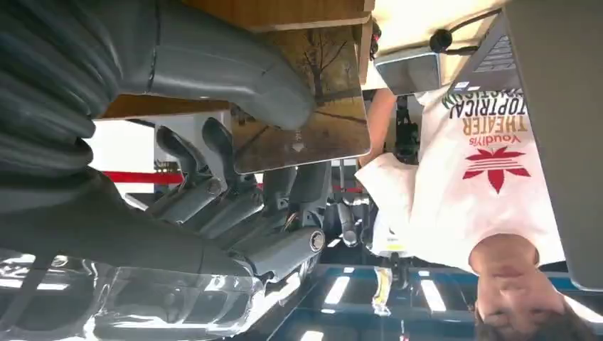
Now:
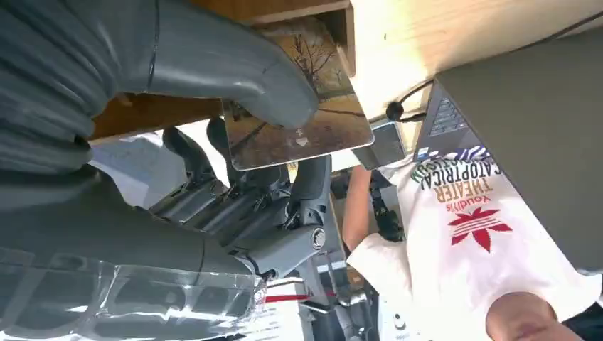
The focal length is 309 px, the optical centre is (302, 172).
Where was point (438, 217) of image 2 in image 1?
[458, 148]
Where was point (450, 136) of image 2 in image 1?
[498, 74]
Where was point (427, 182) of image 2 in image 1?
[457, 111]
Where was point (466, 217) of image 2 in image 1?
[487, 155]
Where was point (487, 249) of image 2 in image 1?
[497, 190]
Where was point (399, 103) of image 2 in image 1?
[450, 31]
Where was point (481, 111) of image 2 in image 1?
[544, 69]
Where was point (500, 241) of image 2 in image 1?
[512, 185]
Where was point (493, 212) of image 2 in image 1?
[517, 154]
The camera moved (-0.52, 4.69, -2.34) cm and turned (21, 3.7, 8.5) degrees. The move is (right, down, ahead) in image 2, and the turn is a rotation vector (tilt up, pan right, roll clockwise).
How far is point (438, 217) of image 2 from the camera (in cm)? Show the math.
Same point in image 1: (458, 148)
Lens distortion: small
Corrected for the turn = (458, 148) rotated by (-21, -3.7, -8.5) degrees = (441, 241)
Shift in y = 241 − 217 = 24 px
Pixels from centre = 241 − 172 = 69 px
Depth = (focal length × move down − pixels from centre × move ahead) / shift = (309 × 4.69 − 69 × (-2.34)) / 24 = (1449.21 − (-161.46)) / 24 = 1610.67 / 24 = 67.1 cm
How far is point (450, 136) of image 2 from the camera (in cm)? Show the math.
Same point in image 1: (498, 74)
Lens distortion: small
Corrected for the turn = (498, 74) rotated by (-21, -3.7, -8.5) degrees = (454, 168)
Shift in y = 168 − 136 = 32 px
Pixels from centre = 168 − 172 = -4 px
Depth = (focal length × move down − pixels from centre × move ahead) / shift = (309 × 4.69 − (-4) × (-2.34)) / 32 = (1449.21 − 9.36) / 32 = 1439.85 / 32 = 45.0 cm
